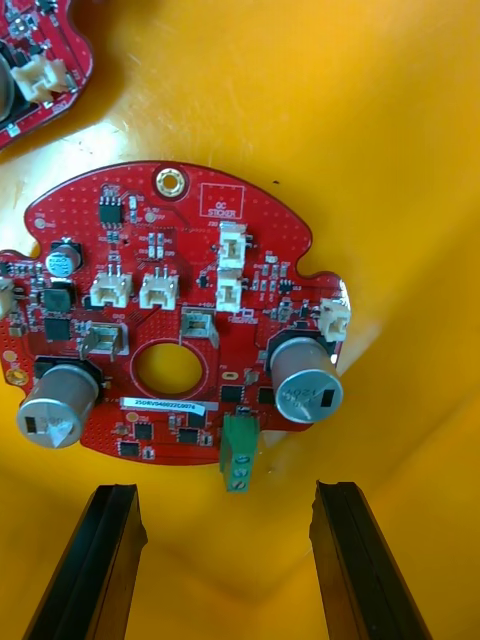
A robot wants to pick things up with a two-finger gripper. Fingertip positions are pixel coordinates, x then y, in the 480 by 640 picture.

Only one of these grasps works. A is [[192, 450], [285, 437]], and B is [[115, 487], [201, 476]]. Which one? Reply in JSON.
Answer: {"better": "A", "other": "misses"}

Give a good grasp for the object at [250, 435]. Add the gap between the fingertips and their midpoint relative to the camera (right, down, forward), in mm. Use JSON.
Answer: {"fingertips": [[183, 437], [286, 449]], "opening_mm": 32, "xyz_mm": [2, 40, 118]}

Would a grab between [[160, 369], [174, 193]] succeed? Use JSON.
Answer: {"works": true}

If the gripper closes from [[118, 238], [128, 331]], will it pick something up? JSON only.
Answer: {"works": true}

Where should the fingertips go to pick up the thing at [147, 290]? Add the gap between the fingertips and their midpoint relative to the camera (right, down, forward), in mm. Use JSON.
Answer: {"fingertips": [[134, 230], [138, 338]], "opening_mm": 29, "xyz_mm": [-23, -5, 95]}

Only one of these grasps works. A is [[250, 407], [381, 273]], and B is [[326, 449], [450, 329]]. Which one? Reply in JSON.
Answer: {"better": "A", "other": "misses"}

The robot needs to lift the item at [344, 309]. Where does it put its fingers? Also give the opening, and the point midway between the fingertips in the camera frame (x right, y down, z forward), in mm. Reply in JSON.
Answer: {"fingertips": [[250, 333], [358, 385]], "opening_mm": 35, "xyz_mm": [20, 13, 103]}

